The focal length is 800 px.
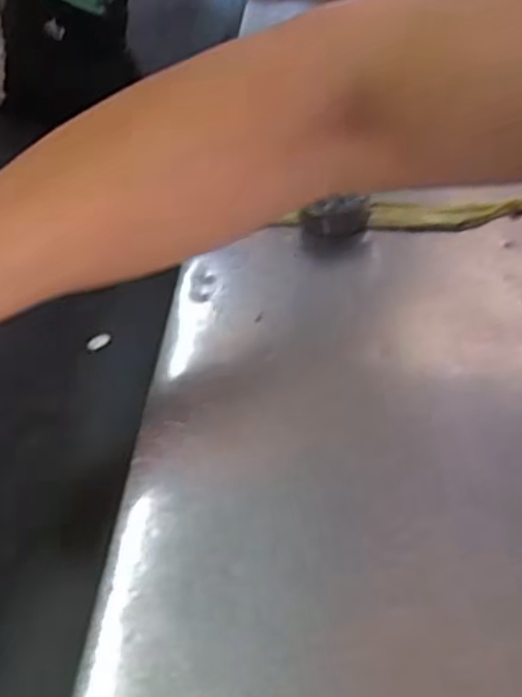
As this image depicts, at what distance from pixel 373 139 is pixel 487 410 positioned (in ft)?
0.504

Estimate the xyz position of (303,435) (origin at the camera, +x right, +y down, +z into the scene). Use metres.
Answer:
(0.021, 0.043, 0.407)

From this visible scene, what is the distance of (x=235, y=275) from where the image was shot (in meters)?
0.473

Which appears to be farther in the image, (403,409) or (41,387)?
(41,387)

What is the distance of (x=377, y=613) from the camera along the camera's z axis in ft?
1.148

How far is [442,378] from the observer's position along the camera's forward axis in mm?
428

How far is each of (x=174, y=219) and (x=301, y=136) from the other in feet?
0.217

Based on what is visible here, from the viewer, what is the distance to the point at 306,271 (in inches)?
18.89

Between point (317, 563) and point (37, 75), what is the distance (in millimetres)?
452

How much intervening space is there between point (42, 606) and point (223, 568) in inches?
3.82

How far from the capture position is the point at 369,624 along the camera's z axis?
13.66 inches

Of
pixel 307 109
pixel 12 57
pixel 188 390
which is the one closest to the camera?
pixel 307 109

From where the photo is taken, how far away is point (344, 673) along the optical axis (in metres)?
0.335

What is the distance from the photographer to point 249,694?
1.082 ft

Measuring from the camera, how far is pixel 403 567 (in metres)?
0.363

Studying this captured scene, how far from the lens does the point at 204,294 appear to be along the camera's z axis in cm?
46.5

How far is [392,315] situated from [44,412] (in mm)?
213

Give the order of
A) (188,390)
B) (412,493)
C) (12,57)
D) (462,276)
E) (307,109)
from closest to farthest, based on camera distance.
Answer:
(307,109) < (412,493) < (188,390) < (462,276) < (12,57)

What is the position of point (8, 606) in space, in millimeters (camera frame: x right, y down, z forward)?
(-125, 127, 393)

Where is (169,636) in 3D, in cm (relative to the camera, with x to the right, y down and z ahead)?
(-4.0, 12.2, 34.5)

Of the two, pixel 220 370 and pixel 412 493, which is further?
pixel 220 370

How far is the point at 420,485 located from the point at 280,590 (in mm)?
84

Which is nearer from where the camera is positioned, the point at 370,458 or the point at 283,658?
the point at 283,658
